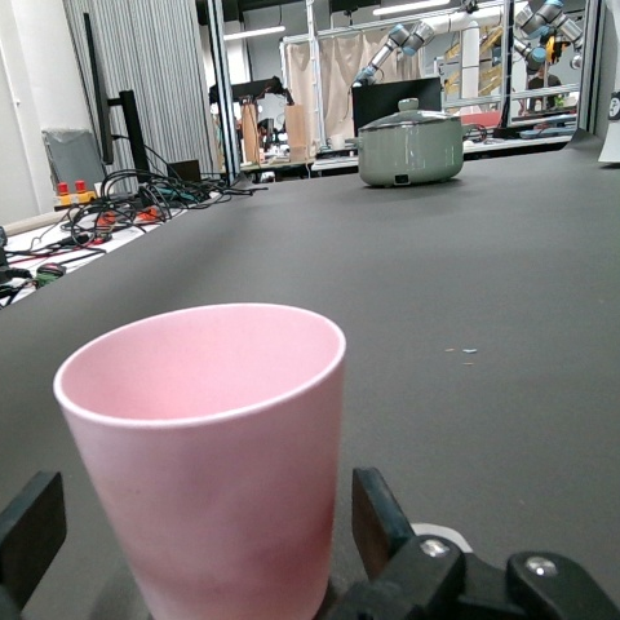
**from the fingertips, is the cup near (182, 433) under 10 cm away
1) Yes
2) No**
1

